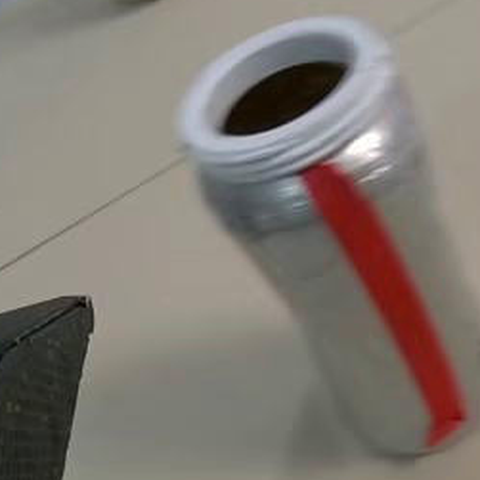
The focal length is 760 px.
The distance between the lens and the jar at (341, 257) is 15.9 cm.
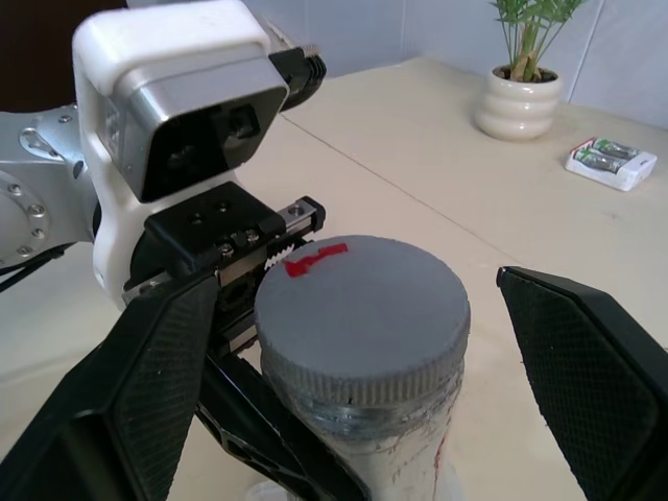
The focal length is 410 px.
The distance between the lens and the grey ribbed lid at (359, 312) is 8.9 cm.
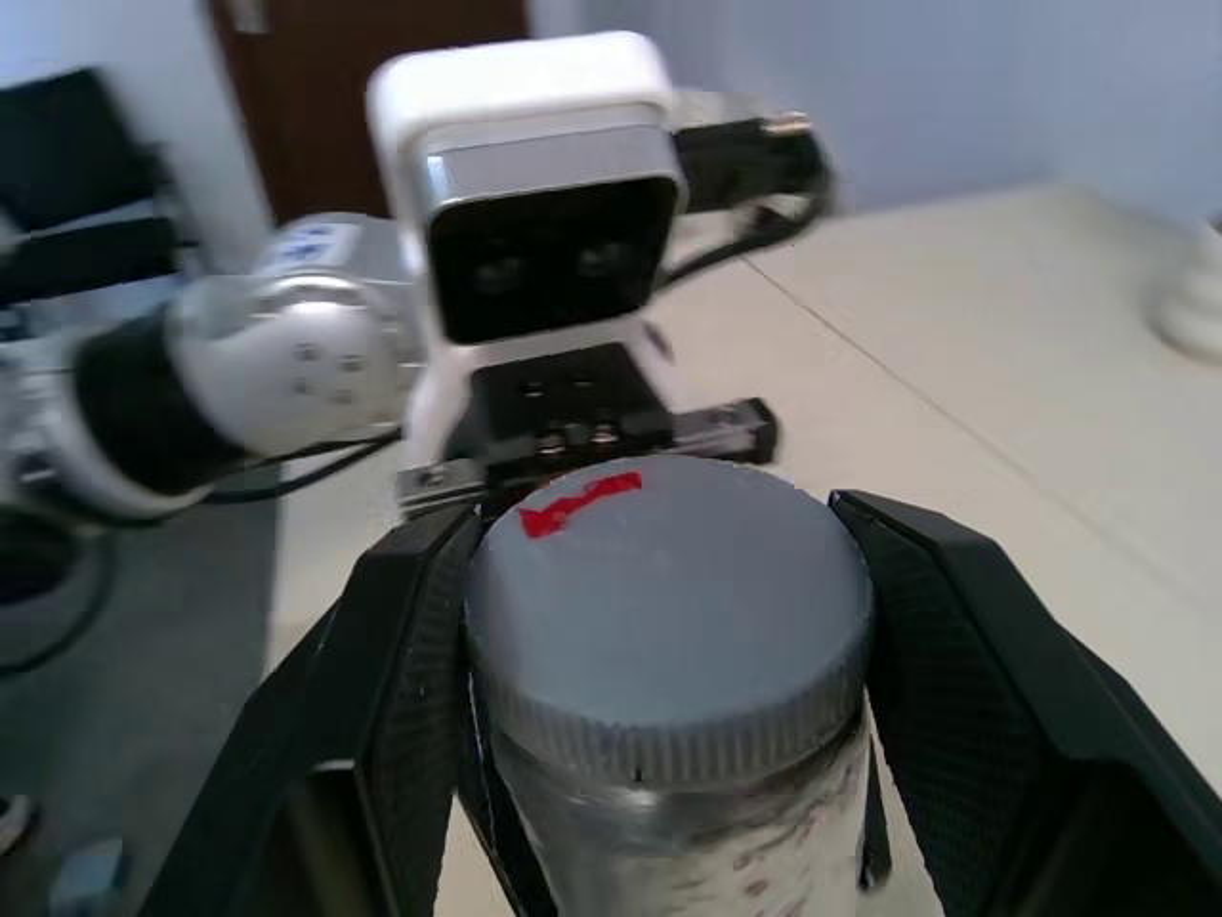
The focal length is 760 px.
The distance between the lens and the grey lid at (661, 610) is 8.2 cm.
